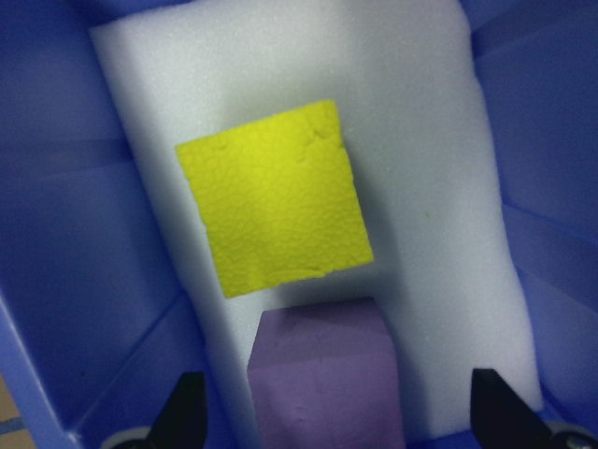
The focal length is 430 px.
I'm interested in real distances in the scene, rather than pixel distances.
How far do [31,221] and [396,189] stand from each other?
0.15m

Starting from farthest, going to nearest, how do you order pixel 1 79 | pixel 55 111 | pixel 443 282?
pixel 443 282 > pixel 55 111 > pixel 1 79

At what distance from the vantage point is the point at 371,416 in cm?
17.1

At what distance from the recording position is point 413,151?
0.675 feet

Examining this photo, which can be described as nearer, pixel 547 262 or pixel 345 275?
pixel 547 262

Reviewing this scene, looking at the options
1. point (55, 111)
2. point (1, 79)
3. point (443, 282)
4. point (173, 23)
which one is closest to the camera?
point (1, 79)

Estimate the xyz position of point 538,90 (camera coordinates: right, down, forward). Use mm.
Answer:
(85, -49, 156)

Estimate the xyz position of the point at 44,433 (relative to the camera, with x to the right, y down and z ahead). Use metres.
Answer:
(-0.078, 0.063, 0.130)

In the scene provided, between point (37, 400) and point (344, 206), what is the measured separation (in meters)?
0.11

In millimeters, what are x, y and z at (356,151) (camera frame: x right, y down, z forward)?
(26, -35, 207)

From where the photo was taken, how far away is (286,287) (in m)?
0.22

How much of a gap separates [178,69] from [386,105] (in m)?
0.10

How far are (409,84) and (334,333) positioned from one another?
118 millimetres

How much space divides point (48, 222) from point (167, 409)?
77mm

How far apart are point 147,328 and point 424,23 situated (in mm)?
182

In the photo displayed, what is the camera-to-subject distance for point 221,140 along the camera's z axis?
0.14 meters

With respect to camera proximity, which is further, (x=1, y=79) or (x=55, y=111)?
(x=55, y=111)

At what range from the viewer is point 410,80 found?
20.0 cm

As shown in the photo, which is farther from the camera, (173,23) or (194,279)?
(194,279)

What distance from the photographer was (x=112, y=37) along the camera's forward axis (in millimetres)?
199

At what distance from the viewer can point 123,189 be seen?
199mm

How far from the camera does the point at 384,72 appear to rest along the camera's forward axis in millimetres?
199

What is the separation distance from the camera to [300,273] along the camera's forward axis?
15.3 cm
